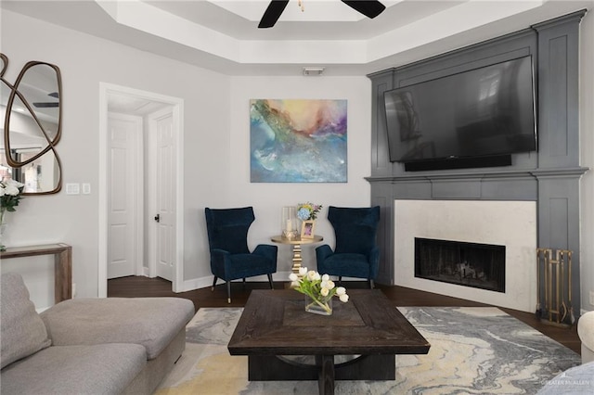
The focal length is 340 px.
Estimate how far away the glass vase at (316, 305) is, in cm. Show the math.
Edges: (304, 304), (332, 307)
Real span ≈ 17.9 cm
Span in the image = √((332 − 304)² + (307 − 304)²) = 28 px
Depth = focal length × real span ÷ span in the image = 340 × 17.9 ÷ 28 = 217.4 cm
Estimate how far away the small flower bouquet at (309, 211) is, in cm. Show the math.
Edges: (296, 207), (322, 207)
Real span ≈ 32.7 cm
Span in the image = 322 − 296 = 26 px
Depth = focal length × real span ÷ span in the image = 340 × 32.7 ÷ 26 = 427.6 cm
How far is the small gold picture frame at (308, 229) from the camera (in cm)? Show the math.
Edges: (307, 219), (307, 239)
Real span ≈ 24.1 cm
Span in the image = 239 − 219 = 20 px
Depth = focal length × real span ÷ span in the image = 340 × 24.1 ÷ 20 = 409.7 cm
